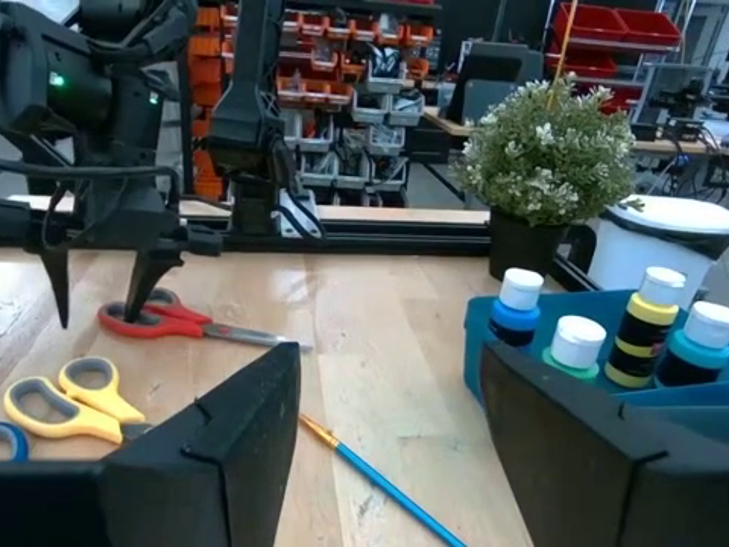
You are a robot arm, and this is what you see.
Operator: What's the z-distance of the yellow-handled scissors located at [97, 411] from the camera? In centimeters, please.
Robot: 32.8 centimeters.
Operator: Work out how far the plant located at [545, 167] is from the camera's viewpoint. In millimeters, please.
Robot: 481 millimeters.
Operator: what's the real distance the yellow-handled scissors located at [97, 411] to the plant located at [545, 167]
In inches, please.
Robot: 17.4 inches.
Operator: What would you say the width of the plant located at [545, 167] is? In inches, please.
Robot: 6.2 inches.
